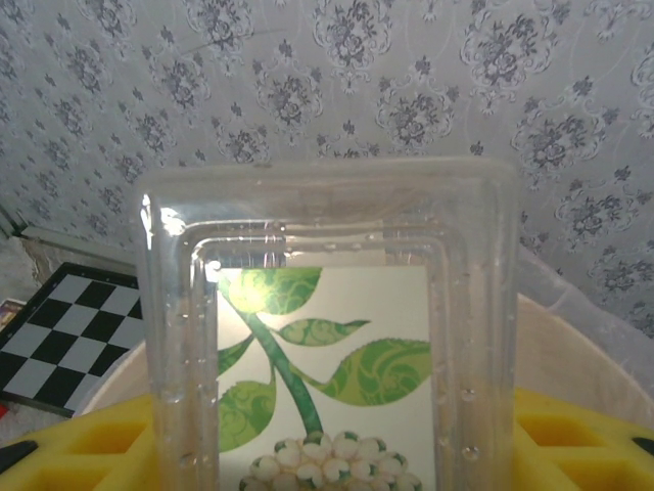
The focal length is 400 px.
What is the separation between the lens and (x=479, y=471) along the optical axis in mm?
64

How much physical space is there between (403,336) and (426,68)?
0.978 feet

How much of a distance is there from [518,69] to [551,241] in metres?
0.179

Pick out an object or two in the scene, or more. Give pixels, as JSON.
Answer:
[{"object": "clear leaf-labelled bottle", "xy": [327, 338]}]

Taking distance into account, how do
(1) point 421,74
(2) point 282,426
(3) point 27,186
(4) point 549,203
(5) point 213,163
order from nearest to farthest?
(2) point 282,426, (1) point 421,74, (4) point 549,203, (5) point 213,163, (3) point 27,186

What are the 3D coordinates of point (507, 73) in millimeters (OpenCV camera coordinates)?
(134, -129, 296)

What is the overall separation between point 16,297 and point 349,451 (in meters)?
0.691

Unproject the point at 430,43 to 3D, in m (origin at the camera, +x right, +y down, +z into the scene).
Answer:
(0.077, -0.152, 0.298)

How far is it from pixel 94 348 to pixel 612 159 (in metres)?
0.567

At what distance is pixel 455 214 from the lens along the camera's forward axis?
2.55 inches

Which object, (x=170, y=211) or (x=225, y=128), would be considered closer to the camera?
(x=170, y=211)

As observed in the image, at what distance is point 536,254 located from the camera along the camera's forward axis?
0.407 m

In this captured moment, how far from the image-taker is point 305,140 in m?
0.397

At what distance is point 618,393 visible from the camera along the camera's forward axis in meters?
0.183

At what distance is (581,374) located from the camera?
198 mm

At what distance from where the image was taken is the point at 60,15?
38.1 cm

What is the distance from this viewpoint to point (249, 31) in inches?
13.17

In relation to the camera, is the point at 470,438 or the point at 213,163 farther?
the point at 213,163
